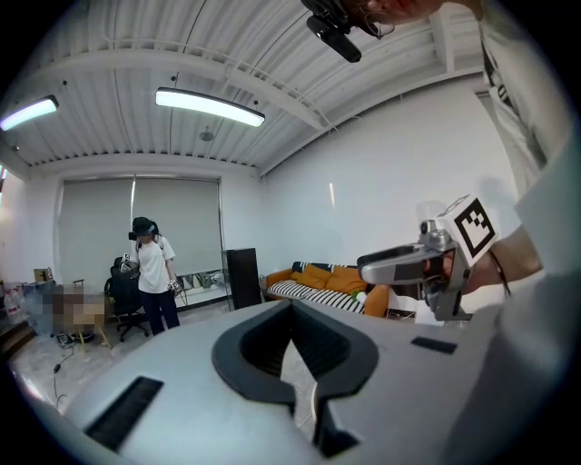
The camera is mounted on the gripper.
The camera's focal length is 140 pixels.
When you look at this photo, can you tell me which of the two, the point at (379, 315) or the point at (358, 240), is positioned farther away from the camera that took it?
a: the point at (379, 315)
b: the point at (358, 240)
b
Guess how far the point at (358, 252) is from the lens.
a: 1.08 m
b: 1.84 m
b
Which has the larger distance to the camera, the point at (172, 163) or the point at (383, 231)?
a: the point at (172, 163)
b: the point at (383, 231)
a
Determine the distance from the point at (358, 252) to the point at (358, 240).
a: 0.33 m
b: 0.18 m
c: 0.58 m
b
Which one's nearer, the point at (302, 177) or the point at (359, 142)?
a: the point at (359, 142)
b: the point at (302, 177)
a
